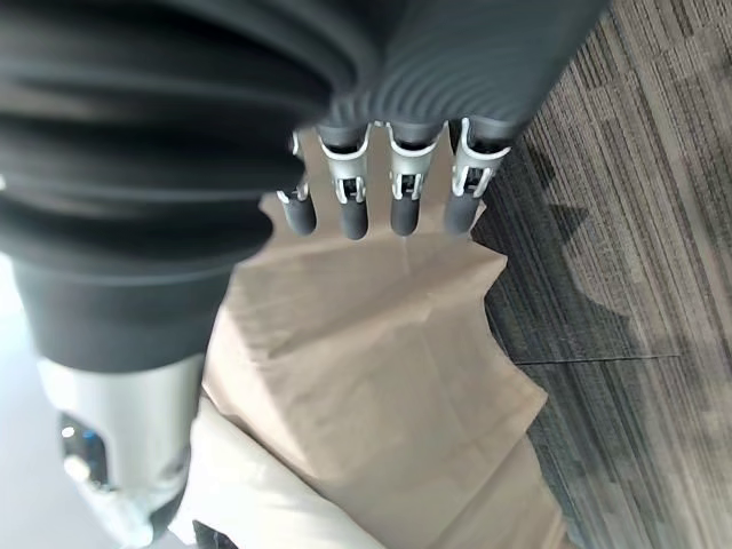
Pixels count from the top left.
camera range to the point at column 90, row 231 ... 5.4 centimetres
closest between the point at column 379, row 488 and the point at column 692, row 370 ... the point at column 379, row 488
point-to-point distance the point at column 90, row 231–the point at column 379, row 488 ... 38.3 centimetres
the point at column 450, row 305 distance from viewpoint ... 45.4 centimetres
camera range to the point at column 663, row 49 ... 38.4 centimetres
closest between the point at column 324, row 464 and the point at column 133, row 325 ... the point at column 133, row 325
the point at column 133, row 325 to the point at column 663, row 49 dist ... 56.3 centimetres
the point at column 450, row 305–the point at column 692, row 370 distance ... 35.3 centimetres
